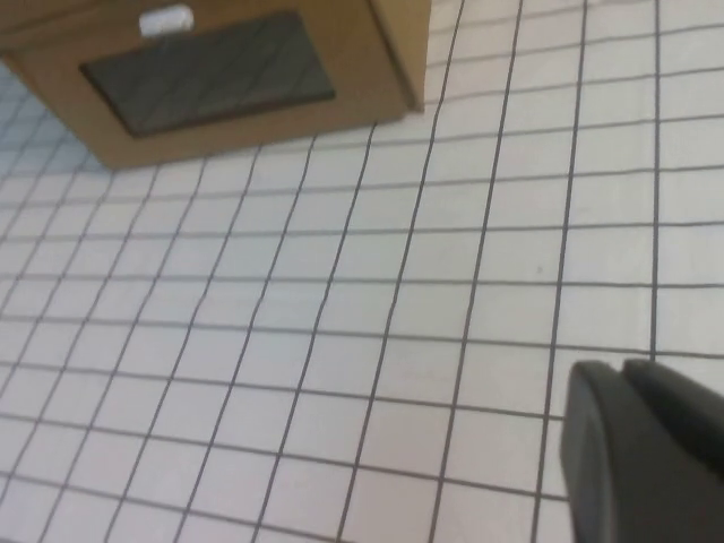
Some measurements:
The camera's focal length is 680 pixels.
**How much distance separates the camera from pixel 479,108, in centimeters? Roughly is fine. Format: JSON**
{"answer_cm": 48}

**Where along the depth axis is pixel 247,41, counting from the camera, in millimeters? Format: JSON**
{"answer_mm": 464}

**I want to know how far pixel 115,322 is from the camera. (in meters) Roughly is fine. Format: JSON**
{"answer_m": 0.50}

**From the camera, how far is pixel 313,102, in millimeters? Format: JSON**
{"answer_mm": 498}

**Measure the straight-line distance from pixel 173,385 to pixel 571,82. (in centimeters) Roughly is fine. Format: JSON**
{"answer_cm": 33}

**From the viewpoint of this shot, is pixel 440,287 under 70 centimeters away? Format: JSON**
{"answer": true}

